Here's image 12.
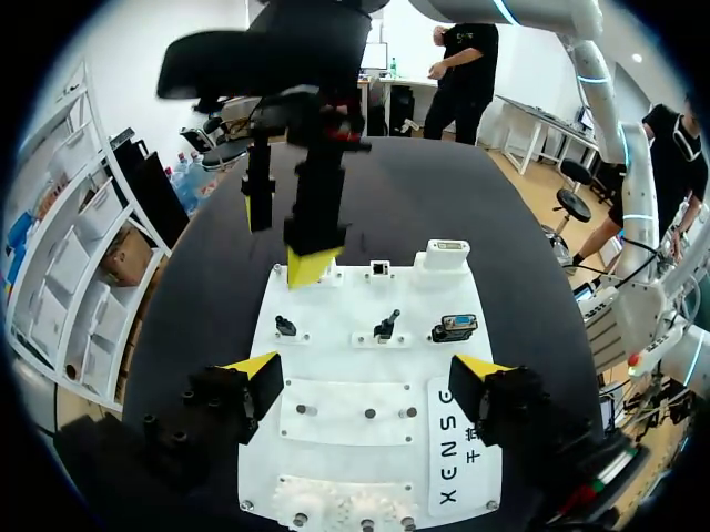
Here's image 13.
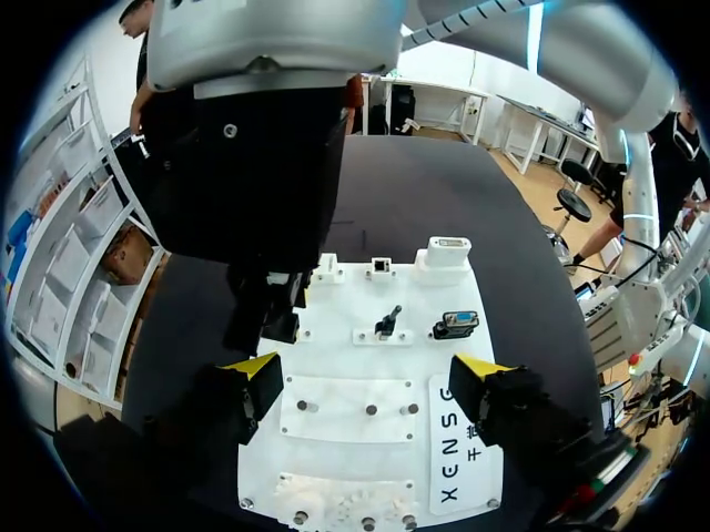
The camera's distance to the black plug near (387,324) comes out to 20.3 cm.
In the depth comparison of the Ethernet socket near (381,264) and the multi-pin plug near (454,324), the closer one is the multi-pin plug.
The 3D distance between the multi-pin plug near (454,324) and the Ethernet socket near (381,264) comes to 11.2 cm.
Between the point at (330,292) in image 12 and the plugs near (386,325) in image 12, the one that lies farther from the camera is the point at (330,292) in image 12.
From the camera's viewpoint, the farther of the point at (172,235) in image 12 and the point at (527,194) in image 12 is the point at (527,194) in image 12.
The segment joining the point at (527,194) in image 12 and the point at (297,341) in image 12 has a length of 234.4 cm.
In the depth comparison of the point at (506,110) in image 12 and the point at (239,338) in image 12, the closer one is the point at (239,338) in image 12.
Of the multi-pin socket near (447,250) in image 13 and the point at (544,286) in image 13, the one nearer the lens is the multi-pin socket near (447,250) in image 13.
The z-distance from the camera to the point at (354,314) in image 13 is 24.7 cm.
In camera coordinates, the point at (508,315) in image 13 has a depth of 24.5 cm.
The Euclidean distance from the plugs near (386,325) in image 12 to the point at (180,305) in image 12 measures 28.9 cm.
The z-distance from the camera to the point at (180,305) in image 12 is 25.5 cm.
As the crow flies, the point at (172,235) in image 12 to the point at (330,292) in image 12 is 172.1 cm.
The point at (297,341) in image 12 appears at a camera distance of 22.5 cm.
